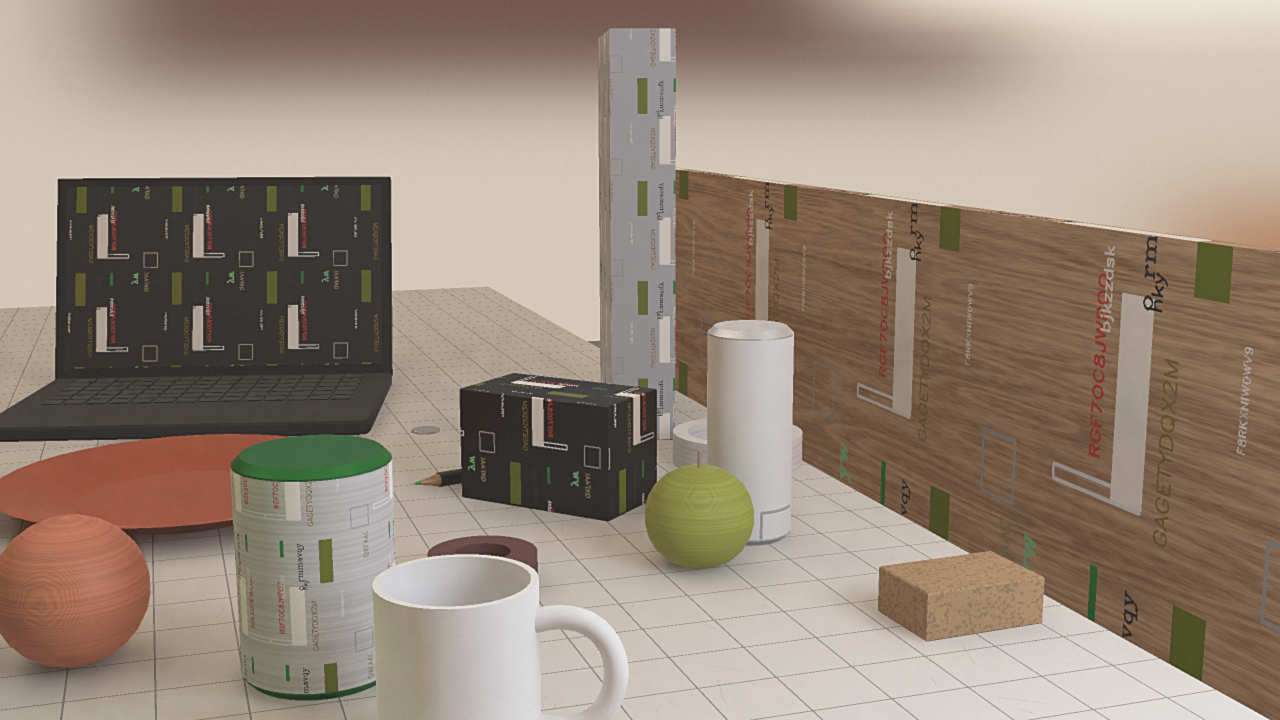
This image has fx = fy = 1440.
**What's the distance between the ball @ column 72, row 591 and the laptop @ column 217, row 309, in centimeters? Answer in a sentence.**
Taking depth into account, the ball @ column 72, row 591 and the laptop @ column 217, row 309 are 73.6 centimetres apart.

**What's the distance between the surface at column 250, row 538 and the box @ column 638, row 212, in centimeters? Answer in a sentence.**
Taking depth into account, the surface at column 250, row 538 and the box @ column 638, row 212 are 54.1 centimetres apart.

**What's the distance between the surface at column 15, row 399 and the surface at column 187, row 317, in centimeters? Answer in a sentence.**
Taking depth into account, the surface at column 15, row 399 and the surface at column 187, row 317 are 16.9 centimetres apart.

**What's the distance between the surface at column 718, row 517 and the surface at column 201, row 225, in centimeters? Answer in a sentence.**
Taking depth into account, the surface at column 718, row 517 and the surface at column 201, row 225 are 76.2 centimetres apart.

